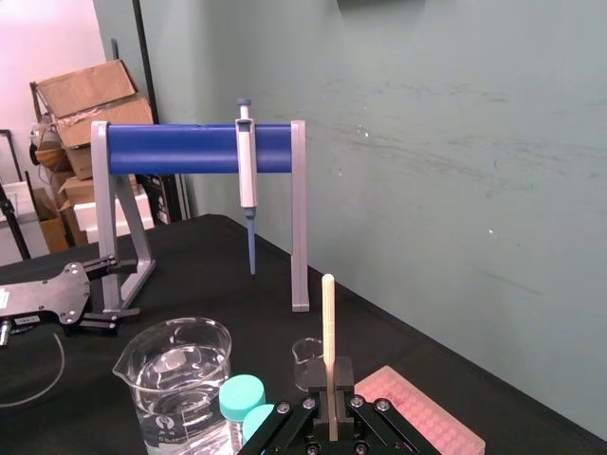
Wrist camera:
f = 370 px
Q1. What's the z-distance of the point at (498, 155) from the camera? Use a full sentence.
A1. From the viewpoint of this photo, the point at (498, 155) is 64.7 cm away.

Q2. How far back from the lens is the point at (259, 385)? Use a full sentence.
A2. The point at (259, 385) has a depth from the camera of 28.7 cm.

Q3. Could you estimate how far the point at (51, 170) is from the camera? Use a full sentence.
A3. In camera coordinates, the point at (51, 170) has a depth of 193.3 cm.

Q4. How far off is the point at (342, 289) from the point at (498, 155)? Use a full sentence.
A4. As the crow flies, the point at (498, 155) to the point at (342, 289) is 35.8 cm.

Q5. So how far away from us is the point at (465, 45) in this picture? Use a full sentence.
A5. Relative to the camera, the point at (465, 45) sits at a depth of 64.0 cm.

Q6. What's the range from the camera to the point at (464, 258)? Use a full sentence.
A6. The point at (464, 258) appears at a camera distance of 75.5 cm.

